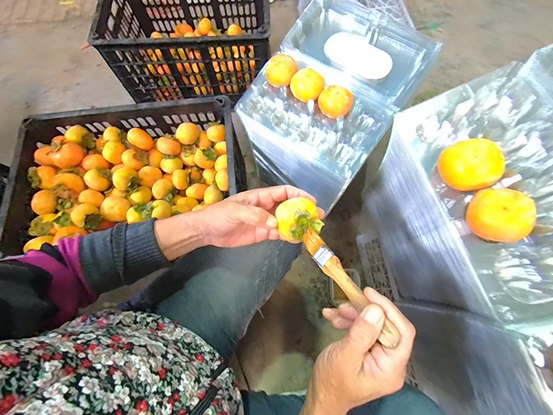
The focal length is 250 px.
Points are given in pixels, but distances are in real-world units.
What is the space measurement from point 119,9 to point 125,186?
61.8 cm

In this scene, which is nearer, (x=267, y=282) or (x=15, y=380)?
(x=15, y=380)

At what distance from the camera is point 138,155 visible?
0.603m

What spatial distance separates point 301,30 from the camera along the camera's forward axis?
496 millimetres

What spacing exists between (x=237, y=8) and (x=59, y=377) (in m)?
1.094

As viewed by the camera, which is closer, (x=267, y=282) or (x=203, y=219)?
(x=203, y=219)

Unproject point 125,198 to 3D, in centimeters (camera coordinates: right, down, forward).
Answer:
(-35.4, -2.0, 58.8)

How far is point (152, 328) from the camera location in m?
0.367

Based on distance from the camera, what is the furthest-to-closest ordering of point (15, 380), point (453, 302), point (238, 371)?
point (238, 371)
point (453, 302)
point (15, 380)

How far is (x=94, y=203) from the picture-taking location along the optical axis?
57.6 cm

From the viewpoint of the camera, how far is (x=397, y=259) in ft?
1.805

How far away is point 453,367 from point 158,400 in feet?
1.417

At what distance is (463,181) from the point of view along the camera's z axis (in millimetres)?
266

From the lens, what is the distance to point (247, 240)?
1.135ft

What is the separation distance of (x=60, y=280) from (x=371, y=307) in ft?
1.118

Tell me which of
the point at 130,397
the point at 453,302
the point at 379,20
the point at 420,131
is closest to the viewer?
the point at 130,397

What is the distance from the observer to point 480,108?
1.013 feet

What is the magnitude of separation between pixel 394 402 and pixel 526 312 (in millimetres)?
182

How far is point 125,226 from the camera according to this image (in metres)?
0.333

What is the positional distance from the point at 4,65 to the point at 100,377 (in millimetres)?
1430

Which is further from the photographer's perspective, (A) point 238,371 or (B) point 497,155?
(A) point 238,371

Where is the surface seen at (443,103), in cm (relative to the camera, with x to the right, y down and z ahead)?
(20.9, -13.0, 31.3)

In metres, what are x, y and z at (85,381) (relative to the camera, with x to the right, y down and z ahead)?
(-0.141, 0.128, 0.185)
